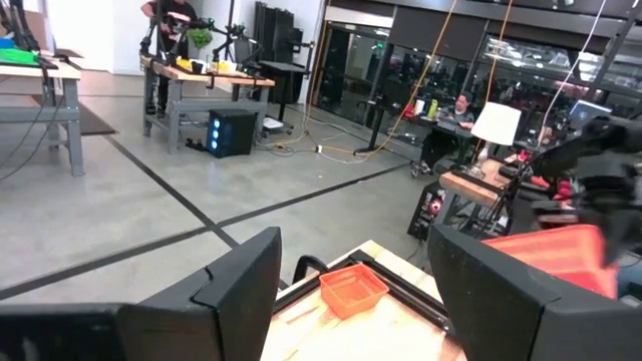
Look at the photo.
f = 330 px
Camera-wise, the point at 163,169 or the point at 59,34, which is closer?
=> The nearer one is the point at 163,169.
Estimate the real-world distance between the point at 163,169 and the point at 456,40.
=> Roughly 15.2 feet in a straight line.
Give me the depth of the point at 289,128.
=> I'd say 17.6 feet.
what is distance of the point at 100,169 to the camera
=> I'd estimate 9.7 feet.
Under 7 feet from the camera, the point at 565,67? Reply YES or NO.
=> NO
